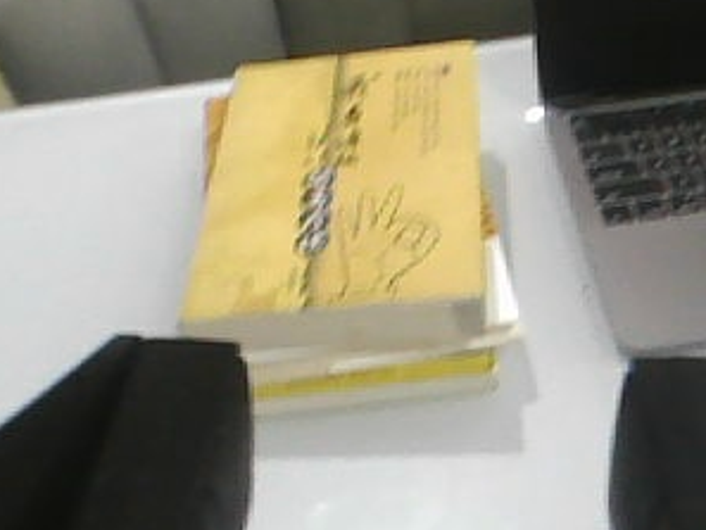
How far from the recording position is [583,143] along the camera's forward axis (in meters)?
0.690

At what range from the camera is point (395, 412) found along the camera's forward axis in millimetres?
579

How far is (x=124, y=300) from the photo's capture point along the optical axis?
66.2 centimetres

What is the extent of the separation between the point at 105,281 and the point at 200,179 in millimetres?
94

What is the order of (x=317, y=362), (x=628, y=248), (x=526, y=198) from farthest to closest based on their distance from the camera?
1. (x=526, y=198)
2. (x=628, y=248)
3. (x=317, y=362)

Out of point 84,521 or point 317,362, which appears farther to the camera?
point 317,362

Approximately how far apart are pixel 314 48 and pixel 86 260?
0.453 metres

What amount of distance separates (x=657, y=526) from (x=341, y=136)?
21.73 inches

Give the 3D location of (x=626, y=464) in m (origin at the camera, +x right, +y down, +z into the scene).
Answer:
(0.025, 0.018, 0.106)

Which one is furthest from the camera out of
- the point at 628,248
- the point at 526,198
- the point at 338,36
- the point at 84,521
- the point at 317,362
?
the point at 338,36

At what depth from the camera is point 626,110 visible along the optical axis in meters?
0.706

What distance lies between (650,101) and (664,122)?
0.076 feet

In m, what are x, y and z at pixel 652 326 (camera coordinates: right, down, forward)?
(0.150, 0.031, 0.581)

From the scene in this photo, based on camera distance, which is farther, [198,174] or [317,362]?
[198,174]

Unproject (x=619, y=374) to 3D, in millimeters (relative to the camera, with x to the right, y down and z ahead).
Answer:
(132, 54, 576)

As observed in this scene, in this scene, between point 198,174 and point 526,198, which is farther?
point 198,174

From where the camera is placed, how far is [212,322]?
55.7 centimetres

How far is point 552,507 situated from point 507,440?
0.041 metres

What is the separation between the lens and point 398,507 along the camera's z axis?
1.775 ft

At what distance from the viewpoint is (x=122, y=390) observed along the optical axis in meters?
0.107

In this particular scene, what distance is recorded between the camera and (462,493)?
542mm

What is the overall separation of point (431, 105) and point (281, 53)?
46.5cm

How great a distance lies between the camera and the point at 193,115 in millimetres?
779
